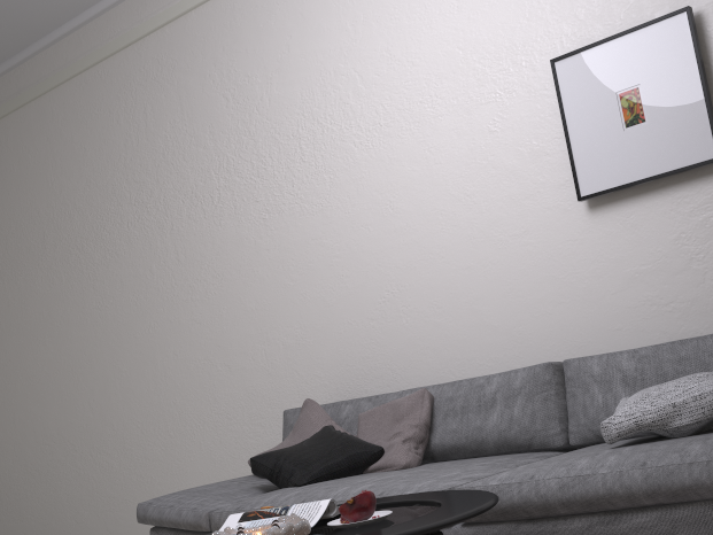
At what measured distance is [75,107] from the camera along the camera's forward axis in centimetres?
610

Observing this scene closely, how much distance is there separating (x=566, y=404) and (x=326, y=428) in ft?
3.32

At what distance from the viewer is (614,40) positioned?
12.7 ft

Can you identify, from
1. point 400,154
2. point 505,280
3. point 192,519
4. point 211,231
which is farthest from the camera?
point 211,231

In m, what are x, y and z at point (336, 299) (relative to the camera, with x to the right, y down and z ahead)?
(-0.09, 0.15, 4.85)

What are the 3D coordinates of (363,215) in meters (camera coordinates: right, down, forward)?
(0.03, -0.24, 4.74)

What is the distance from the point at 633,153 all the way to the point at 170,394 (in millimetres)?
2958

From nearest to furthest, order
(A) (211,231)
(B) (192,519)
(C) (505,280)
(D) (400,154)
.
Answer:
(B) (192,519)
(C) (505,280)
(D) (400,154)
(A) (211,231)

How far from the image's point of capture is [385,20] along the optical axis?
465cm

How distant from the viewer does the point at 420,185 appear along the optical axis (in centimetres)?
454

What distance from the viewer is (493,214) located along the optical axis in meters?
4.30

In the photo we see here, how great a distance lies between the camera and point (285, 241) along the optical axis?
506 cm

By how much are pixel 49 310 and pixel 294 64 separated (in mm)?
2409

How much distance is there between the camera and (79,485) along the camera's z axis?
616cm

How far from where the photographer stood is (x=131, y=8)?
5.76m

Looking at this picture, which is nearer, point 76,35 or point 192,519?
point 192,519

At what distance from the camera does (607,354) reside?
3.67 meters

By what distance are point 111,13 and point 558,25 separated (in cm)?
285

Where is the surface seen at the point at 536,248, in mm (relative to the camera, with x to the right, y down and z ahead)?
(740, -77, 4172)

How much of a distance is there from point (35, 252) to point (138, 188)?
107 centimetres

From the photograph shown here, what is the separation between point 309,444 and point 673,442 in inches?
64.0

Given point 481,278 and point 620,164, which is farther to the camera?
point 481,278
